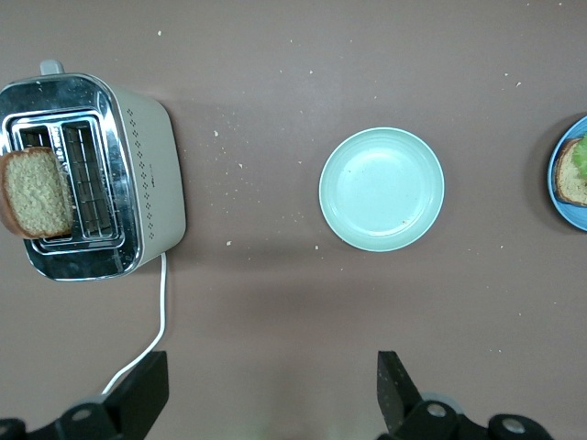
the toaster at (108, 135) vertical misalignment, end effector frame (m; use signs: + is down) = -0.14
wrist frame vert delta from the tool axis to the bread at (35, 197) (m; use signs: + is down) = -0.07
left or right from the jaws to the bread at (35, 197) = left
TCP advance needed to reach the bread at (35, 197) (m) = 0.25
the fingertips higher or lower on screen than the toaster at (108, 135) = lower
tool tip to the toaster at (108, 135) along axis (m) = 0.26
